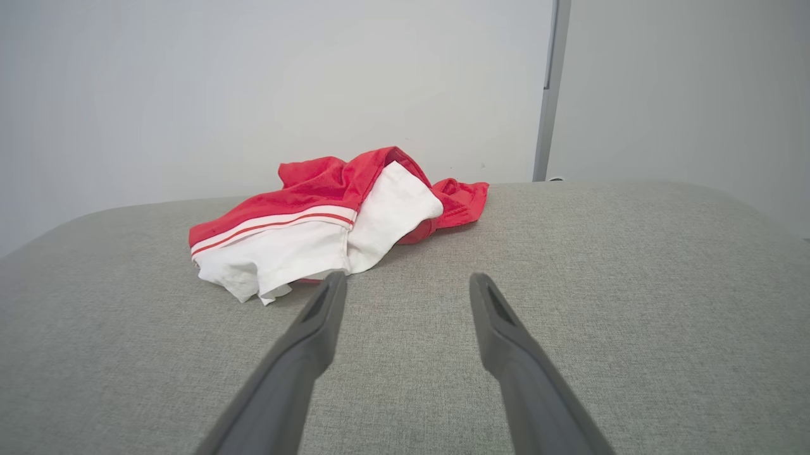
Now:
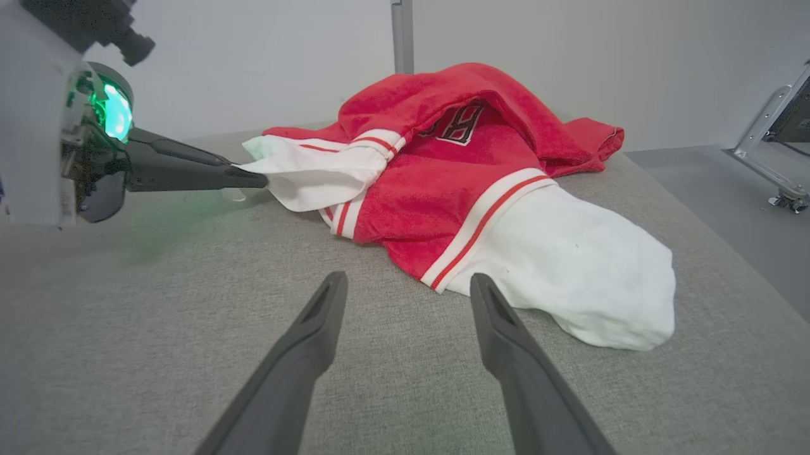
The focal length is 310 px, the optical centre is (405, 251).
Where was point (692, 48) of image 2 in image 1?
out of view
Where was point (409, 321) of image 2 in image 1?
[621, 377]
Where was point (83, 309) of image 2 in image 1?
hidden
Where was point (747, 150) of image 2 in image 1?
out of view
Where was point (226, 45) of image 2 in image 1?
[397, 118]
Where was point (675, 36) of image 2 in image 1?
out of view
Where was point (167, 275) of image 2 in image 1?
[385, 299]
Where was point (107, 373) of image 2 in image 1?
[347, 372]
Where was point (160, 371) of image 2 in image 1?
[392, 379]
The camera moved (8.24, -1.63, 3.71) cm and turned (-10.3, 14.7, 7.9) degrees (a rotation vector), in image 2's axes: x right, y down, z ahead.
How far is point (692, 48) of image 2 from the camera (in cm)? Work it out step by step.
In image 1: out of view, so can't triangulate
Depth ≈ 66.1 cm
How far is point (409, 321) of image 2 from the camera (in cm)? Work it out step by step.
In image 1: (621, 377)
Lens distortion: small
Without the rotation = (621, 377) rotated by (10.3, -14.7, -7.9) degrees = (521, 284)
Parallax in x = 521 − 409 = 112 px
Pixels from centre = 521 − 405 = 116 px
Depth = (focal length × move right − pixels from centre × move ahead) / parallax = (310 × 8.24 − 116 × 3.71) / 112 = (2554.4 − 430.36) / 112 = 2124.04 / 112 = 19.0 cm
